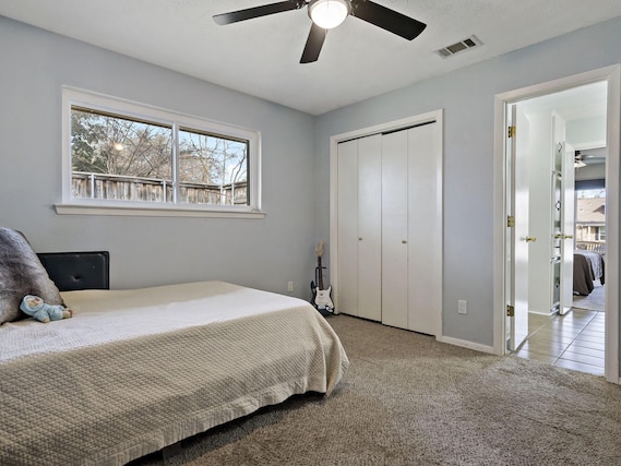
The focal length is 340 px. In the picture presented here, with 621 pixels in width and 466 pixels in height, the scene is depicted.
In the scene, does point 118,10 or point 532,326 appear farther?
point 532,326

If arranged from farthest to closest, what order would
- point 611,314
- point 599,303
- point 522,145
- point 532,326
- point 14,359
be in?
point 599,303, point 532,326, point 522,145, point 611,314, point 14,359

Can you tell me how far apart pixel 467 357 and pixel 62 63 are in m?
3.70

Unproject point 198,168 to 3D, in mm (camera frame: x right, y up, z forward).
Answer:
(-1074, 613, 3239)

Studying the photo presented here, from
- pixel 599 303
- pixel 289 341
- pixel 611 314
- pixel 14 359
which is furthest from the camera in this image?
pixel 599 303

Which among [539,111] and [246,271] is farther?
[539,111]

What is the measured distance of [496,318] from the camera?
2818 mm

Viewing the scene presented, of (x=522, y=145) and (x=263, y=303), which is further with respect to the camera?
(x=522, y=145)

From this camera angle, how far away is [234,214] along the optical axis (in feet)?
11.0

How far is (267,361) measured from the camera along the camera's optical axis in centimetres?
182

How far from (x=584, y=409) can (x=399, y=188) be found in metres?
2.19

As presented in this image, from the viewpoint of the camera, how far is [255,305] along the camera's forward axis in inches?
81.4

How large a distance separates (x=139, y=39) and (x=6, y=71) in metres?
0.86

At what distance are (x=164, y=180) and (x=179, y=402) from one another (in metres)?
2.05

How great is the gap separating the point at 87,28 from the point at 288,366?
2.56 meters

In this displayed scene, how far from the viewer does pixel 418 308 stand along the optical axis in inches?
133

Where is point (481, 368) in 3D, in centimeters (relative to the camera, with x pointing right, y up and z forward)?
(123, -97, 254)

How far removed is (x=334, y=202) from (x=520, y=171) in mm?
1838

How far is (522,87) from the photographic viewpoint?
2.67 metres

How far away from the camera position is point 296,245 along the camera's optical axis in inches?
157

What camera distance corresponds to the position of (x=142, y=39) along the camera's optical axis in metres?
2.43

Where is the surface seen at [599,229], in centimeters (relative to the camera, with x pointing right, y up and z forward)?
(650, 7, 807)

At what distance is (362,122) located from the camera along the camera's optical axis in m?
3.75
